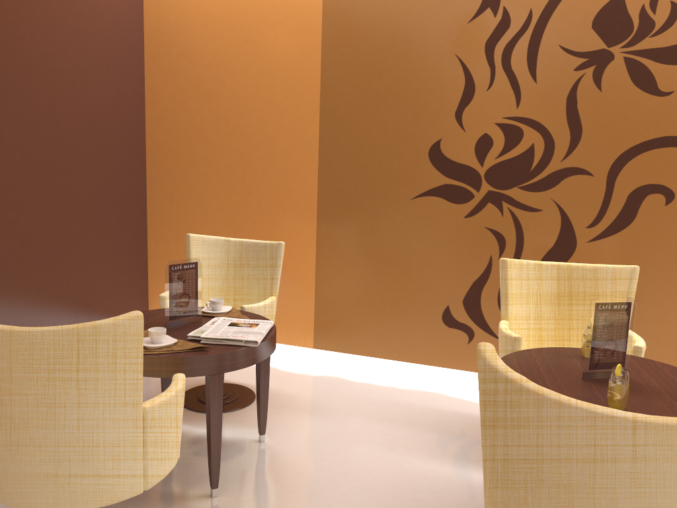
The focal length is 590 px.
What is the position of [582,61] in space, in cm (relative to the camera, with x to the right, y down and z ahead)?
(150, -118, 360)

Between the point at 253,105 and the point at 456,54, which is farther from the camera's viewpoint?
the point at 253,105

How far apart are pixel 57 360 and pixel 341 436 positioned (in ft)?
6.14

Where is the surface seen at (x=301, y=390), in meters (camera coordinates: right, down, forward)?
(-0.25, 0.91, 3.92)

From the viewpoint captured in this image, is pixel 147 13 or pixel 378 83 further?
pixel 147 13

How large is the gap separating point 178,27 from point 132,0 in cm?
39

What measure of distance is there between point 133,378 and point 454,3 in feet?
10.3

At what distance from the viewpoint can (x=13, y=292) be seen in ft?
12.0

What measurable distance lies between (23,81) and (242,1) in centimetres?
163

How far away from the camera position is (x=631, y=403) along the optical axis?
6.97 ft

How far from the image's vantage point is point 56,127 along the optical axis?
12.8 ft

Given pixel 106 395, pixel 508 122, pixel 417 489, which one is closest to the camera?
pixel 106 395

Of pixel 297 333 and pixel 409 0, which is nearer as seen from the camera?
pixel 409 0

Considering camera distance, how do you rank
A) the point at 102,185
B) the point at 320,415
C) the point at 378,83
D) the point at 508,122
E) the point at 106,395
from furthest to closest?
the point at 102,185, the point at 378,83, the point at 508,122, the point at 320,415, the point at 106,395

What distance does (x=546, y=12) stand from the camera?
3.64 metres

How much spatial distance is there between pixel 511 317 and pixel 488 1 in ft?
6.63

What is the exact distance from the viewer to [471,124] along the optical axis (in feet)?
12.7

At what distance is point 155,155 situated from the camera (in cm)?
476

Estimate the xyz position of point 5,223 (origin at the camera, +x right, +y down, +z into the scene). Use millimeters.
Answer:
(-2025, -183, 3566)

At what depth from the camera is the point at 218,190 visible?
4.60 m

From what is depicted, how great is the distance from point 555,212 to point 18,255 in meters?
3.41

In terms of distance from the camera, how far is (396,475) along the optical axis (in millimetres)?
2878

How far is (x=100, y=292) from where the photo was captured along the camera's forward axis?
14.5ft
